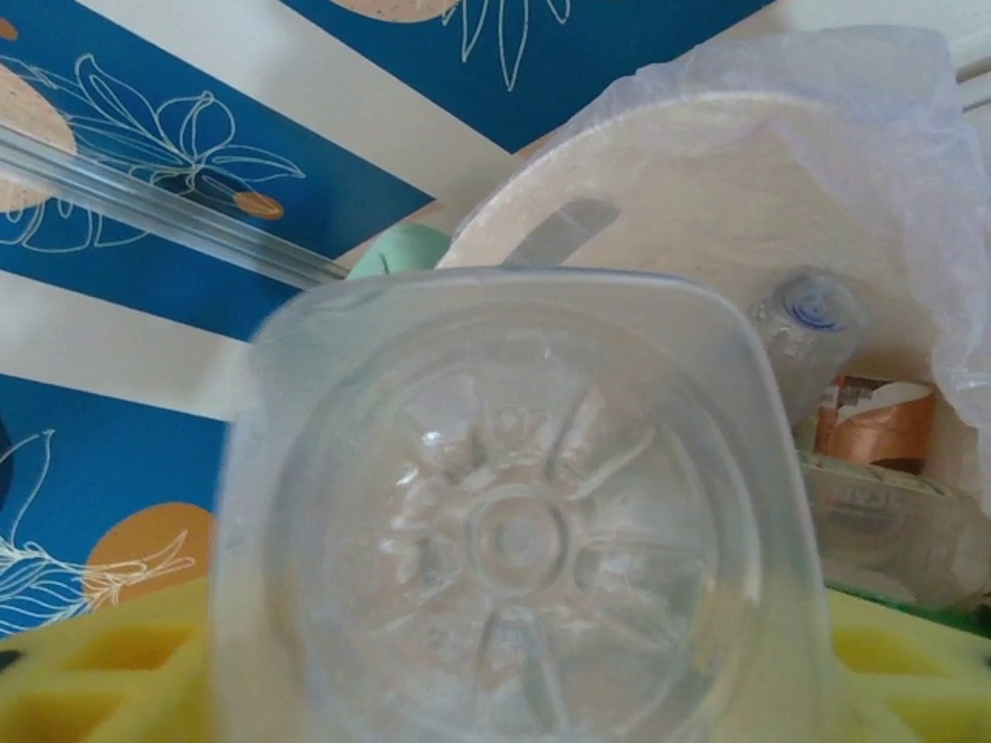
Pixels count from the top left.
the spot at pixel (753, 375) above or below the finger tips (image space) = above
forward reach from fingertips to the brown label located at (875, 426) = 8.8 in
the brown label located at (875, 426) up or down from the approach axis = down
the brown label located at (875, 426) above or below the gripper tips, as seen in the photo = above
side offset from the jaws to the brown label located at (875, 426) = right by 8.4 in
